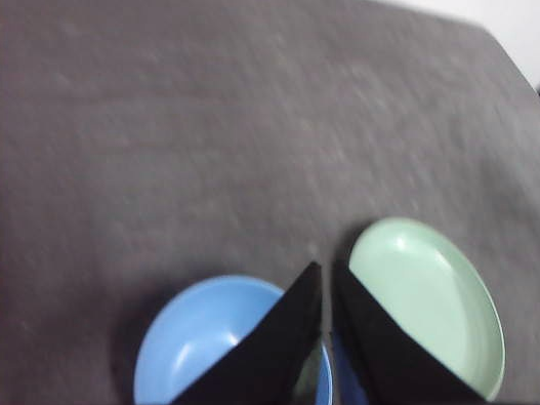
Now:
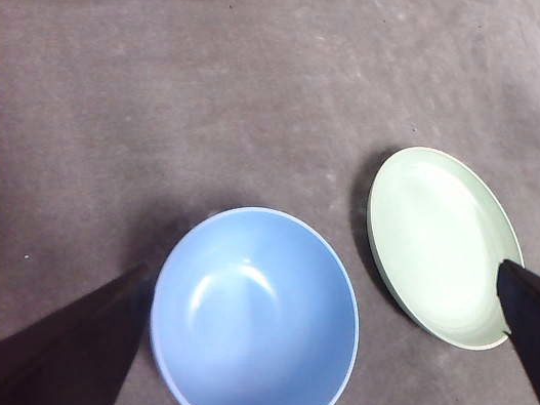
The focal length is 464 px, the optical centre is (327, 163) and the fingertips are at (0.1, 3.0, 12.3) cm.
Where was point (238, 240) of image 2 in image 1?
[219, 309]
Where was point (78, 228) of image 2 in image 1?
[73, 299]
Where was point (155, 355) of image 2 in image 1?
out of view
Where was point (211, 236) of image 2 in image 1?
[194, 305]
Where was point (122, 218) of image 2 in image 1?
[113, 290]
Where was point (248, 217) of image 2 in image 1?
[229, 287]
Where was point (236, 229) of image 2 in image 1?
[217, 298]
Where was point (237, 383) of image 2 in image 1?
out of view
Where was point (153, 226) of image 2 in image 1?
[141, 296]
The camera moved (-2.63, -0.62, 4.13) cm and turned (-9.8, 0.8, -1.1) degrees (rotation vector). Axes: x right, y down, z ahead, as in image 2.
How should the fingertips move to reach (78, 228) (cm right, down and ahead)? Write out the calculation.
Match in image 1: (73, 299)
Lens distortion: small
Without the rotation = (73, 299) rotated by (9.8, -0.8, 1.1) degrees = (71, 212)
Disparity in y = 212 - 228 = -16 px
Pixels from centre = 212 - 163 = 49 px
Depth = (focal length × move down - pixels from centre × move ahead) / disparity = (464 × (-0.62) - 49 × 4.13) / (-16) = (-287.68 - 202.37) / (-16) = -490.05 / (-16) = 30.6 cm
Right of the camera = (x - centre x) × depth / focal length = (78 - 327) × 30.6 / 464 = -16.4 cm
Down from the camera = (y - centre y) × depth / focal length = (228 - 163) × 30.6 / 464 = 4.3 cm
From the fingertips = (right, down, depth) - fingertips = (-16.4, 4.3, 30.6) - (0.1, 3.0, 12.3) = (-16.5, 1.3, 18.3) cm
Between the fingers? no
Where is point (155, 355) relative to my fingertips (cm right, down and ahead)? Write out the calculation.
Match in image 1: out of view, so can't triangulate
Estimated depth ≈ 25.1 cm
Right of the camera = (x - centre x) × depth / focal length = (155 - 327) × 25.1 / 464 = -9.3 cm
Down from the camera = (y - centre y) × depth / focal length = (355 - 163) × 25.1 / 464 = 10.4 cm
From the fingertips = (right, down, depth) - fingertips = (-9.3, 10.4, 25.1) - (0.1, 3.0, 12.3) = (-9.4, 7.4, 12.8) cm
Between the fingers? no
